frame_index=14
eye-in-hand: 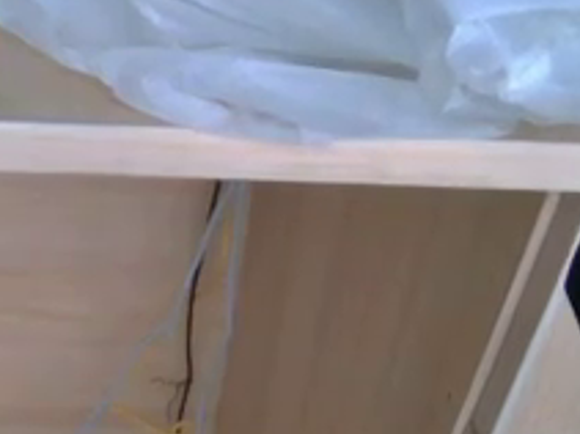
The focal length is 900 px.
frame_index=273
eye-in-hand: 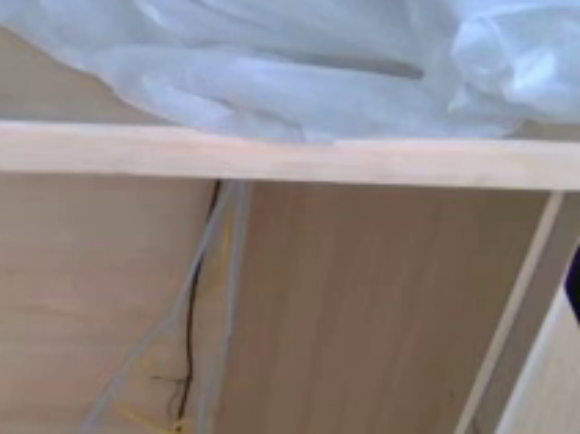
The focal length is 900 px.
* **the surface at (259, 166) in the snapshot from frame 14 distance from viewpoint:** 314 millimetres
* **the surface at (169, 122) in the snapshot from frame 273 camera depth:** 296 millimetres
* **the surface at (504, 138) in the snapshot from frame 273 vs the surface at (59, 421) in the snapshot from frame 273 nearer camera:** The surface at (504, 138) in the snapshot from frame 273
